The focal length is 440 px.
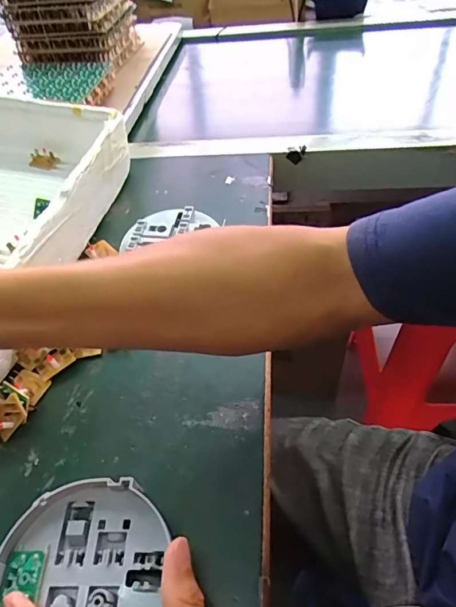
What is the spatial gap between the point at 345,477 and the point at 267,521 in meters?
0.258

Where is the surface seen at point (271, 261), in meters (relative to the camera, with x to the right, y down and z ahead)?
(0.026, -0.025, 0.259)

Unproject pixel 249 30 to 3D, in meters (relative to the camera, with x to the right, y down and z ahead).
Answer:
(0.042, -0.528, 0.852)

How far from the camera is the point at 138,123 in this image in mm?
655

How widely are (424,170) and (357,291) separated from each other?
0.374 meters

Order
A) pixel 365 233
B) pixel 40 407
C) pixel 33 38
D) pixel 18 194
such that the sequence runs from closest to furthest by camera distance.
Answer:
pixel 365 233
pixel 40 407
pixel 18 194
pixel 33 38

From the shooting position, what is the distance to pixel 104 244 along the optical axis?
457 mm

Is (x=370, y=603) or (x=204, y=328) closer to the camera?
(x=204, y=328)

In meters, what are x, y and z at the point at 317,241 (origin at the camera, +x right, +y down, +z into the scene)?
(0.055, -0.038, 0.270)

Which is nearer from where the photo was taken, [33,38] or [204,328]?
[204,328]

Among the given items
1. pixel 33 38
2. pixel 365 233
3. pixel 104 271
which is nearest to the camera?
pixel 104 271

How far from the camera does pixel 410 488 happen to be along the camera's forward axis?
18.69 inches

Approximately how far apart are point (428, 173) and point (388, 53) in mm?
502

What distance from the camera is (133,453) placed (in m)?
0.317

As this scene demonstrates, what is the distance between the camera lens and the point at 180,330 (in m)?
0.251

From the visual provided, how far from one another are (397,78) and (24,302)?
1.036m

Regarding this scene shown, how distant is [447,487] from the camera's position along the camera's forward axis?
44.0 centimetres

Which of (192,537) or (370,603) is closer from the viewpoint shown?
(192,537)

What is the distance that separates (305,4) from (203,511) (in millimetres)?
930

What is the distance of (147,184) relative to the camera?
1.744ft

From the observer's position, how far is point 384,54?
3.000 ft

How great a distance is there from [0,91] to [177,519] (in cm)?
59.6

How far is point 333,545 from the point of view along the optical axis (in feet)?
1.609
